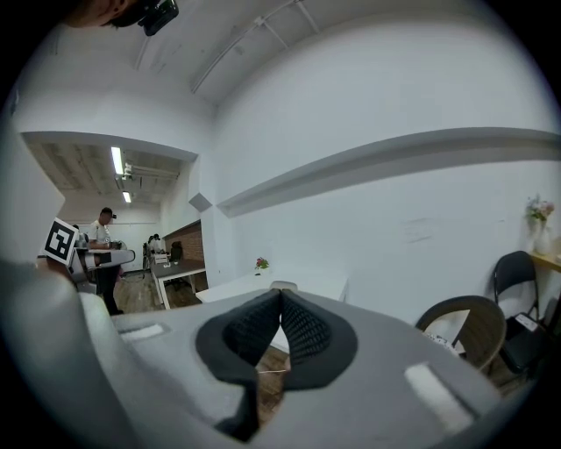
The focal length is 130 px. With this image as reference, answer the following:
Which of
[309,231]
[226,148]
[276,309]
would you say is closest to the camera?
[276,309]

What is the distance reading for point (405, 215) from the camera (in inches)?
23.11

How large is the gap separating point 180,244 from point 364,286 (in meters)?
3.840

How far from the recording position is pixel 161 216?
4.380 metres

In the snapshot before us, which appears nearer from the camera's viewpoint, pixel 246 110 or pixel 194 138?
pixel 246 110

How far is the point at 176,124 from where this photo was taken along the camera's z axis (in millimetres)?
1122

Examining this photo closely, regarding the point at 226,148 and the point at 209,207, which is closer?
the point at 226,148

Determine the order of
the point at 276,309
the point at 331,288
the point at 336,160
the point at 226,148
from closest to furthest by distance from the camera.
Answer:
1. the point at 276,309
2. the point at 331,288
3. the point at 336,160
4. the point at 226,148

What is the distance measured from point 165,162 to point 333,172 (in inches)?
158.54

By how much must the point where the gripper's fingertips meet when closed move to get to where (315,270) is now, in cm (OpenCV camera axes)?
(24.3, 28.6, 79.3)

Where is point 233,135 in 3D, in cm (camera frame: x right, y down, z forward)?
(-52.3, -94.7, 123.0)

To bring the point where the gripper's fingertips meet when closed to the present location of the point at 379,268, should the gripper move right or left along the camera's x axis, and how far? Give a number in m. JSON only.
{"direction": "right", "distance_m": 0.591}

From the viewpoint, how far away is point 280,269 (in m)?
1.075

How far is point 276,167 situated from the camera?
0.897 m

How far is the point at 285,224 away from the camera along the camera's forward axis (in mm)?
1051

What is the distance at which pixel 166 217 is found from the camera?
3530 mm

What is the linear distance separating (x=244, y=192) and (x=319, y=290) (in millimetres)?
958

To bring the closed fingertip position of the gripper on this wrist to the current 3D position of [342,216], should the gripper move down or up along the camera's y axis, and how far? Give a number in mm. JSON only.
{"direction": "up", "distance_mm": 97}

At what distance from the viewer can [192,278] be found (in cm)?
232.1

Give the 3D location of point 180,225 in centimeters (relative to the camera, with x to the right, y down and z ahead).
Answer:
(-222.2, 5.9, 246.9)

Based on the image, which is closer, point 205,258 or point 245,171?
point 245,171

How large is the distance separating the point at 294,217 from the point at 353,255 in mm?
497

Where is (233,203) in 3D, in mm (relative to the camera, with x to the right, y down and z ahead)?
(-550, -218, 1443)

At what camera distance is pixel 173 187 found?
2.986m

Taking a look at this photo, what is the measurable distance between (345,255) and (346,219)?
0.229 m

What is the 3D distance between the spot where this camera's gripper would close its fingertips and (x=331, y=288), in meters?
0.689

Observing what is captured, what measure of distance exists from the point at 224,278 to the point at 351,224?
1360 millimetres
